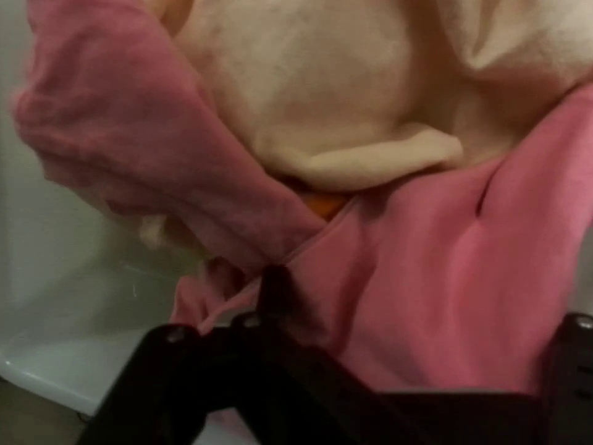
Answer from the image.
The pink shirt seen at (455, 265) is at a depth of 0.129 m.
The camera sees the peach shirt seen at (338, 80) at a depth of 0.140 m.
Point (311, 299) lies at roughly 0.144 m from the camera.
Of point (126, 356) and point (495, 240), the one in front from the camera's view is point (495, 240).
Point (402, 241) has a depth from the camera of 0.134 m.
The straight-line distance between the pink shirt seen at (455, 265) and the peach shirt seen at (338, 80) is 0.066 m.
